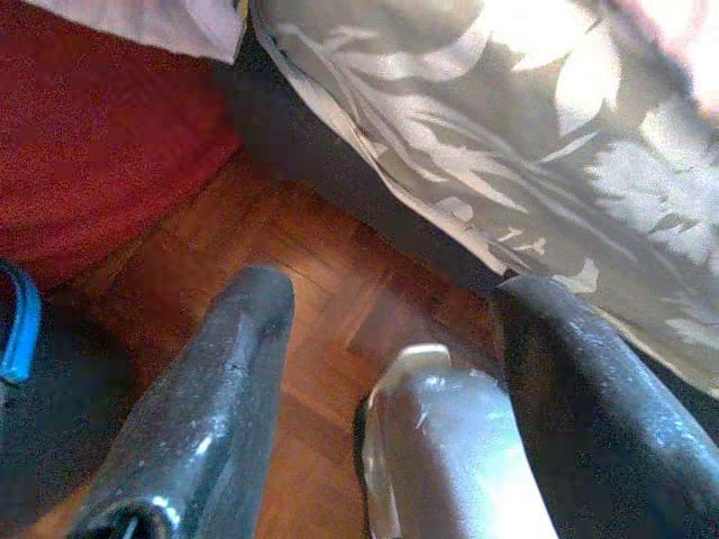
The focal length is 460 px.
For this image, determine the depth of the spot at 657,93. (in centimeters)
Somewhere near 21.6 cm.
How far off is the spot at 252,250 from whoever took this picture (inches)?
The camera is 23.7 in from the spot at 252,250.
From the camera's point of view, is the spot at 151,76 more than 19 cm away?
yep
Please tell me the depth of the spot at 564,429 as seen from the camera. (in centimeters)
About 7.0 cm from the camera.
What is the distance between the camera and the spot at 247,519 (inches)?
I'd estimate 2.6 in.
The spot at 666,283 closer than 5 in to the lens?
nope
